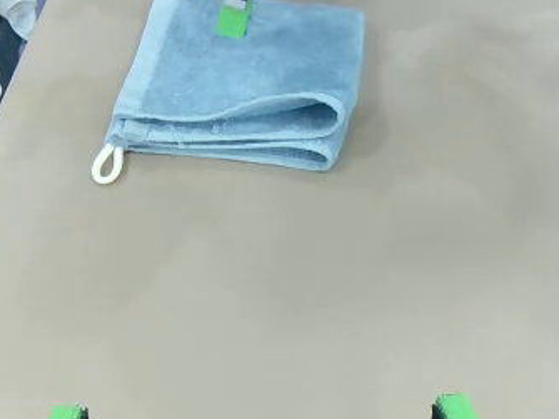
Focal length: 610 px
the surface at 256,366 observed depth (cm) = 34.2
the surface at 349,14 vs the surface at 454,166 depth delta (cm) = 7.4
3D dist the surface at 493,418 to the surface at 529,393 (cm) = 3.0
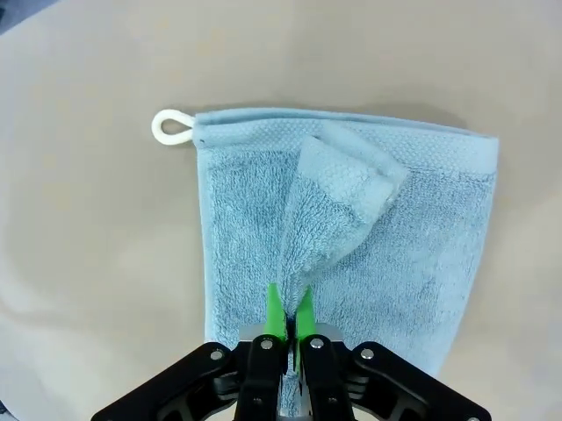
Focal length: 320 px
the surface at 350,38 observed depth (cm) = 15.5
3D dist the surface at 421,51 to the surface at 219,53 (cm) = 11.7
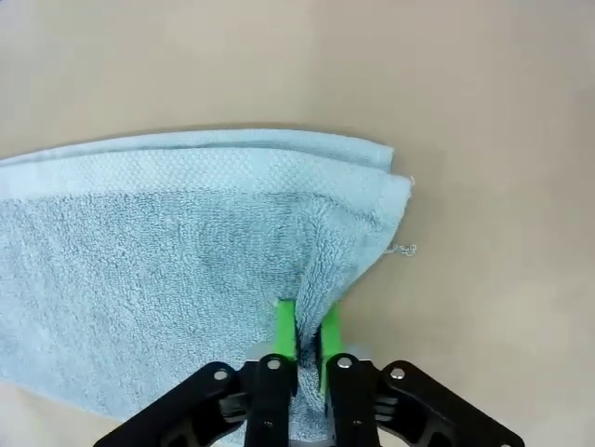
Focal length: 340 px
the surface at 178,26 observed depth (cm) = 11.8
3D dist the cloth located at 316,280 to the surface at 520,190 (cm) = 10.2
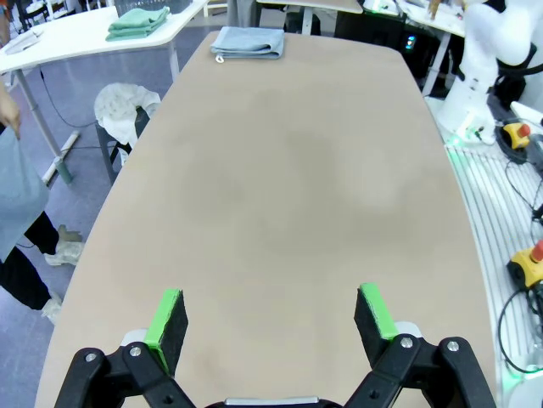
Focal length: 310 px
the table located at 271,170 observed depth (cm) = 49.4
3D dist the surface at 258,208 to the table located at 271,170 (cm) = 8.0
